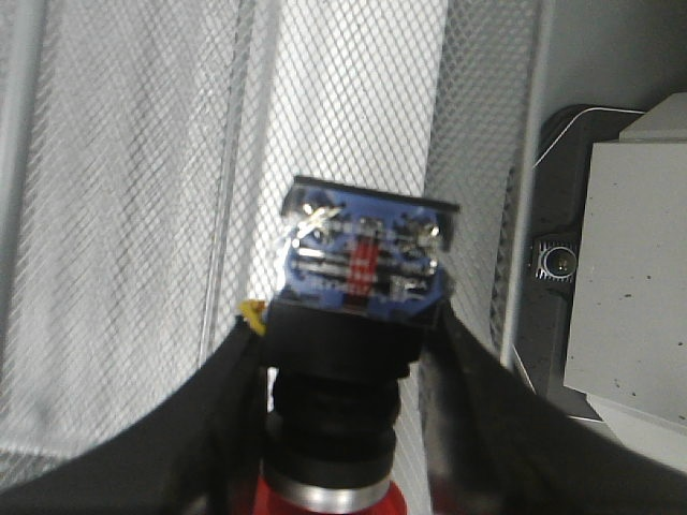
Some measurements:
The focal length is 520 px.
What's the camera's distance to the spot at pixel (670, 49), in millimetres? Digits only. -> 922
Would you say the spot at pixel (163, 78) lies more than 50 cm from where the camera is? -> No.
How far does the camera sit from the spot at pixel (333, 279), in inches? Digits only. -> 4.3
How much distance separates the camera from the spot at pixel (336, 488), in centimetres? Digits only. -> 10.5
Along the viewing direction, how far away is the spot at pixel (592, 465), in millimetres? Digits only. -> 65
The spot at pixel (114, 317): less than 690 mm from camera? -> Yes.
